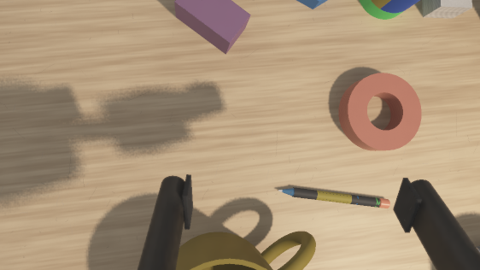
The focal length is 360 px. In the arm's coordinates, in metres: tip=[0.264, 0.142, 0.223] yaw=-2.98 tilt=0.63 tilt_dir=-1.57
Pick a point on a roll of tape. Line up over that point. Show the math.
Roll of tape: at (397, 104)
Where the gripper would land if it went straight down: (248, 177)
Offset right in the picture ≈ 0.126 m
Offset up in the picture ≈ 0.065 m
Picture right, in the arm's axes = (cos(yaw), sin(yaw)) = (cos(-2.98), sin(-2.98)) = (-0.987, -0.161)
Picture up, in the arm's axes = (-sin(yaw), cos(yaw)) = (0.161, -0.987)
Move = offset right × picture right + offset up × picture up = 0.126 × (-0.987, -0.161) + 0.065 × (0.161, -0.987) = (-0.114, -0.084) m
Target = tip + move = (0.264, 0.142) + (-0.114, -0.084) = (0.150, 0.058) m
Length of the move = √((-0.114)² + (-0.084)²) = 0.142 m
Lined up before the move (within 0.02 m)? 0.142 ≥ 0.02, so no
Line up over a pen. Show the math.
Pen: at (336, 197)
Where the gripper would land if it went straight down: (248, 177)
Offset right in the picture ≈ 0.074 m
Offset up in the picture ≈ -0.015 m
Picture right, in the arm's axes = (cos(yaw), sin(yaw)) = (cos(-2.98), sin(-2.98)) = (-0.987, -0.161)
Picture up, in the arm's axes = (-sin(yaw), cos(yaw)) = (0.161, -0.987)
Move = offset right × picture right + offset up × picture up = 0.074 × (-0.987, -0.161) + (-0.015) × (0.161, -0.987) = (-0.075, 0.003) m
Target = tip + move = (0.264, 0.142) + (-0.075, 0.003) = (0.189, 0.145) m
Length of the move = √((-0.075)² + 0.003²) = 0.075 m
Lined up before the move (within 0.02 m)? 0.075 ≥ 0.02, so no
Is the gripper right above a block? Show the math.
Block: at (211, 14)
Where the gripper would land if it went straight down: (248, 177)
Offset right in the picture ≈ -0.036 m
Offset up in the picture ≈ 0.126 m
Picture right, in the arm's axes = (cos(yaw), sin(yaw)) = (cos(-2.98), sin(-2.98)) = (-0.987, -0.161)
Picture up, in the arm's axes = (-sin(yaw), cos(yaw)) = (0.161, -0.987)
Move = offset right × picture right + offset up × picture up = -0.036 × (-0.987, -0.161) + 0.126 × (0.161, -0.987) = (0.056, -0.119) m
Target = tip + move = (0.264, 0.142) + (0.056, -0.119) = (0.320, 0.023) m
Length of the move = √(0.056² + (-0.119)²) = 0.132 m
Lined up (within 0.02 m)? 0.132 ≥ 0.02, so no
